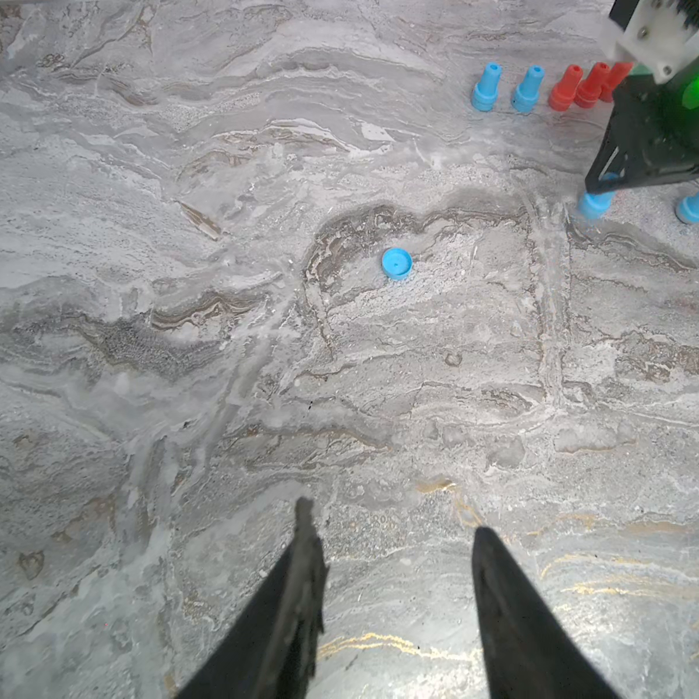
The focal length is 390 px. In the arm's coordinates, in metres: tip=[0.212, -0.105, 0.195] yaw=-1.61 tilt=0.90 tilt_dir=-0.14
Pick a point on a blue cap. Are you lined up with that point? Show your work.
Blue cap: at (396, 264)
Spot straight below the gripper: (362, 530)
Offset right in the picture ≈ 0.022 m
Offset up in the picture ≈ 0.195 m
Picture right, in the arm's axes = (cos(yaw), sin(yaw)) = (cos(-1.61), sin(-1.61)) = (-0.039, -0.999)
Picture up, in the arm's axes = (-sin(yaw), cos(yaw)) = (0.999, -0.039)
Move = offset right * picture right + offset up * picture up = 0.022 * (-0.039, -0.999) + 0.195 * (0.999, -0.039) = (0.194, -0.030) m
Target = tip + move = (0.212, -0.105) + (0.194, -0.030) = (0.406, -0.135) m
Distance to move = sqrt(0.194^2 + (-0.030)^2) = 0.196 m
Lined up (within 0.02 m)? 0.196 >= 0.02, so no
